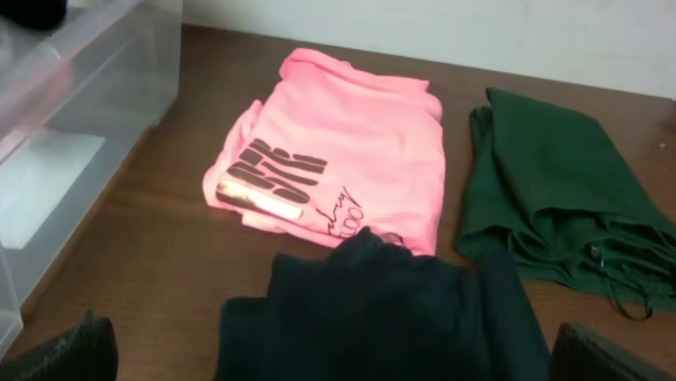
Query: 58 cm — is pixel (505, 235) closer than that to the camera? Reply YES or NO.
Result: YES
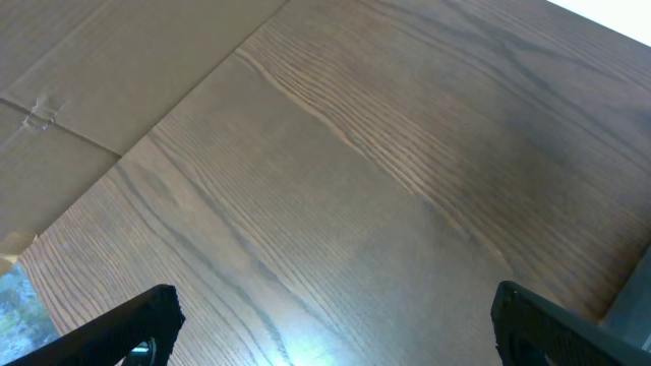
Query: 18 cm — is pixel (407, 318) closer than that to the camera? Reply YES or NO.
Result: NO
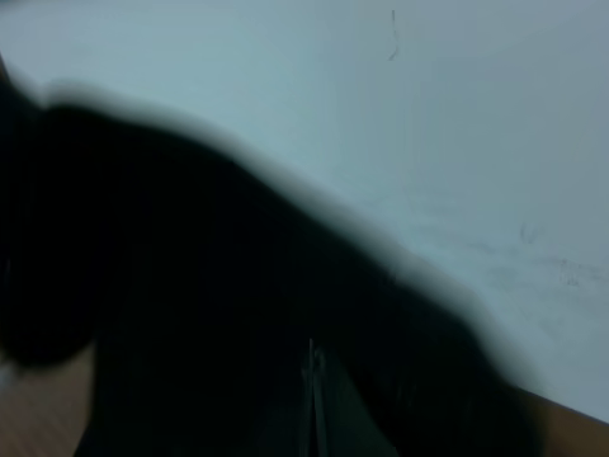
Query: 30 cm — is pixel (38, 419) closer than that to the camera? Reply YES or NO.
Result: NO
